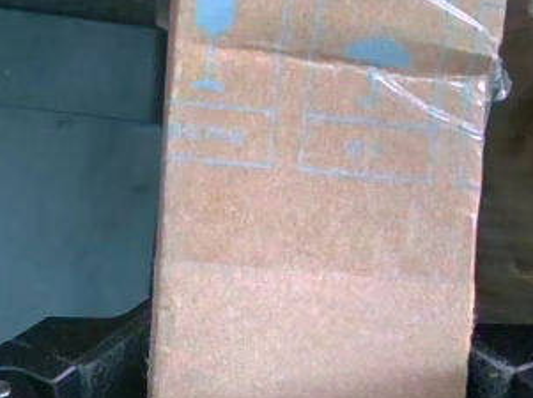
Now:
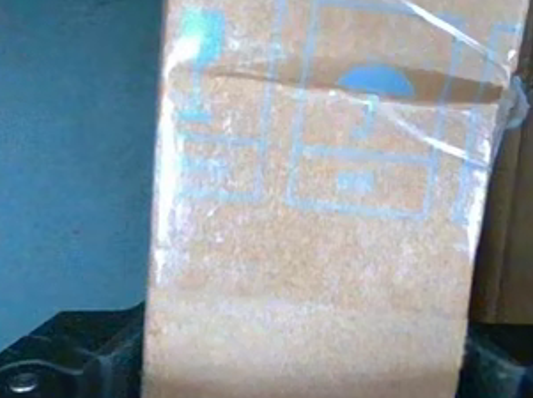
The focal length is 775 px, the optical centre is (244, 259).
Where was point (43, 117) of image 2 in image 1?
[9, 216]
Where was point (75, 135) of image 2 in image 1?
[34, 230]
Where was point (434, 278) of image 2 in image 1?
moved
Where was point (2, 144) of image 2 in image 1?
out of view
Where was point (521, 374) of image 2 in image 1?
on the gripper
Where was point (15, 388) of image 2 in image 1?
on the gripper
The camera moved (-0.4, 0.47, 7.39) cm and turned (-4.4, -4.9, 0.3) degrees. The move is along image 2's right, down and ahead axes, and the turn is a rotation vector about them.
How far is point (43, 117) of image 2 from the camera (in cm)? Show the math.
Match in image 1: (9, 216)
Lens distortion: small
Corrected for the turn = (9, 216) rotated by (4.4, 4.9, -0.3) degrees = (78, 159)
Shift in y = 159 - 117 = 42 px
Pixels from centre = 159 - 259 = -100 px
Depth = (focal length * move down - pixels from centre * move ahead) / shift = (775 * 0.47 - (-100) * 7.39) / 42 = (364.25 - (-739)) / 42 = 1103.25 / 42 = 26.3 cm
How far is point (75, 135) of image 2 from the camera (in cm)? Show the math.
Match in image 1: (34, 230)
Lens distortion: small
Corrected for the turn = (34, 230) rotated by (4.4, 4.9, -0.3) degrees = (102, 172)
Shift in y = 172 - 135 = 37 px
Pixels from centre = 172 - 259 = -87 px
Depth = (focal length * move down - pixels from centre * move ahead) / shift = (775 * 0.47 - (-87) * 7.39) / 37 = (364.25 - (-642.93)) / 37 = 1007.18 / 37 = 27.2 cm
